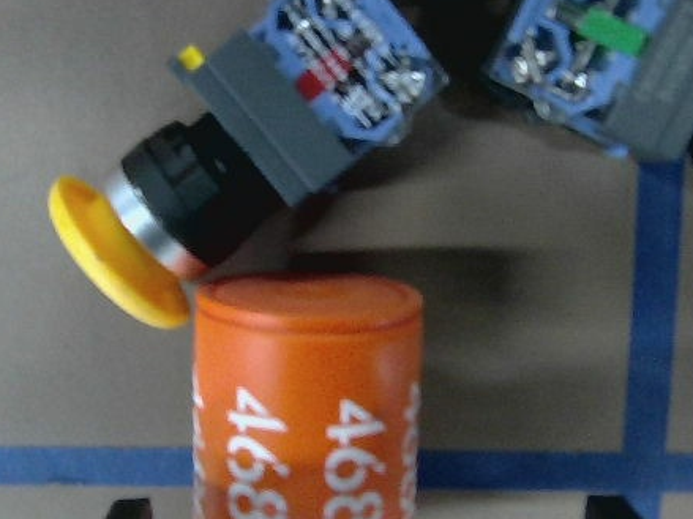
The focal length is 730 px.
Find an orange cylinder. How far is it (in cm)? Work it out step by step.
Pixel: (307, 371)
Endpoints: (194, 448), (417, 448)
Apparent span = 417 − 194 = 223 px
Actual span ≈ 4.3 cm
Depth = focal length × actual span ÷ apparent span = 730 × 4.3 ÷ 223 = 14.1 cm
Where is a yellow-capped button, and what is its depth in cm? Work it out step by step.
Pixel: (128, 275)
Endpoints: (52, 188), (176, 326)
Apparent span = √((176 − 52)² + (326 − 188)²) = 186 px
Actual span ≈ 3.6 cm
Depth = focal length × actual span ÷ apparent span = 730 × 3.6 ÷ 186 = 14.1 cm
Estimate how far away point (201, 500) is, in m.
0.144
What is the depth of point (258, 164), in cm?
13.7
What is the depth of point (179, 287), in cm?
15.1
